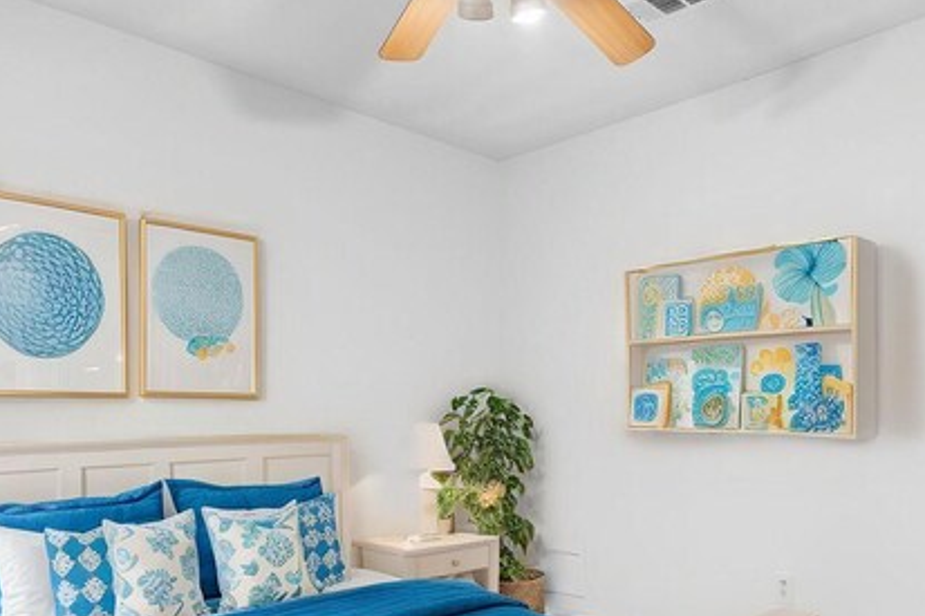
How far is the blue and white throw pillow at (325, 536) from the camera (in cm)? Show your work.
Edges: (314, 497), (329, 589)
True size ≈ 36.3 cm
Apparent size = √((329 − 314)² + (589 − 497)²) = 93 px
Focal length ≈ 810 px
Depth = focal length × true size ÷ apparent size = 810 × 36.3 ÷ 93 = 316.2 cm
